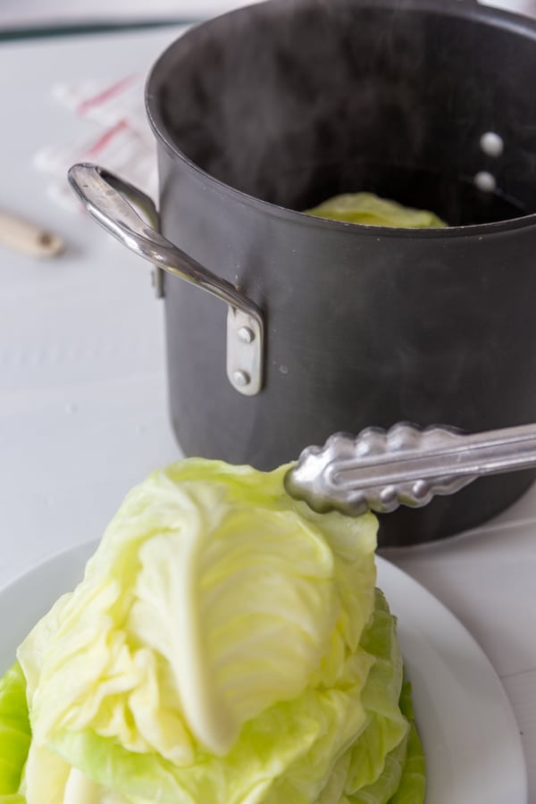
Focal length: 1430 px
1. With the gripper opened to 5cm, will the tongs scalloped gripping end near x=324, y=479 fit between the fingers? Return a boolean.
true
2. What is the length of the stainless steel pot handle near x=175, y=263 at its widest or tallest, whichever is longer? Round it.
about 14cm
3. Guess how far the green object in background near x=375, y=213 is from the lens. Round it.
about 92cm
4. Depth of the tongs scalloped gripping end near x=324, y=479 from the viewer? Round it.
about 66cm
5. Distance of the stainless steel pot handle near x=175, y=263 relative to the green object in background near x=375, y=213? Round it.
about 25cm
